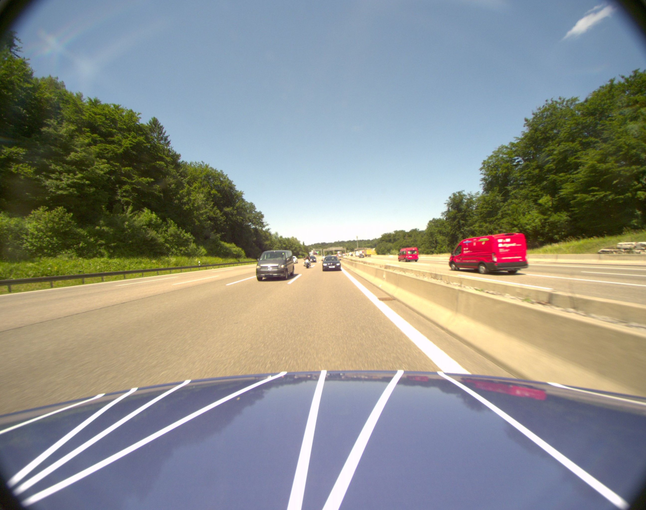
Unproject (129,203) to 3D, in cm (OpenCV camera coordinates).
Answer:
(-2752, -764, 3208)

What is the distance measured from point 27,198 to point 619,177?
60.0 m

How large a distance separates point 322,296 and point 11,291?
20746mm

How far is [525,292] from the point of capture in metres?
8.43

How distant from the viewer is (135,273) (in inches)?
835

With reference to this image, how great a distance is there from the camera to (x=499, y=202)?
49.0 m

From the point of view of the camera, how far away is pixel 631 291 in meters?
8.19

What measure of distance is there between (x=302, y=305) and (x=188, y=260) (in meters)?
35.2

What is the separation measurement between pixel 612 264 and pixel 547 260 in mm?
14844

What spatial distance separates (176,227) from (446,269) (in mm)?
38550

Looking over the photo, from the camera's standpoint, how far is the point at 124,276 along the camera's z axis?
23.1 meters

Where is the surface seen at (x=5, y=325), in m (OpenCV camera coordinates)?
(-8.64, 1.85, 6.15)

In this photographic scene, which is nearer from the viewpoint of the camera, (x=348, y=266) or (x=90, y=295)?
(x=90, y=295)

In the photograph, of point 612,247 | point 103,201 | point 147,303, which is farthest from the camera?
point 103,201

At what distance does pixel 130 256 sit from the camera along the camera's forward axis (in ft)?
88.6

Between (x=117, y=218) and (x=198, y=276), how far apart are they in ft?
58.1

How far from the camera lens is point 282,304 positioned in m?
7.79

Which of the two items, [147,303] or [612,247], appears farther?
[612,247]

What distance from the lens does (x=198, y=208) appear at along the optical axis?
48080 millimetres

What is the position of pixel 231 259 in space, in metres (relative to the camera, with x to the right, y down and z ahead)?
(-20.98, 0.35, 51.49)

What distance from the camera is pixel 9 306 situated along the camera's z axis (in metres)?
9.11

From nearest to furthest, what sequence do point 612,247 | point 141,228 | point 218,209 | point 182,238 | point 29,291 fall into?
point 29,291
point 612,247
point 141,228
point 182,238
point 218,209

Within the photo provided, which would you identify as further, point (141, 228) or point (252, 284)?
point (141, 228)
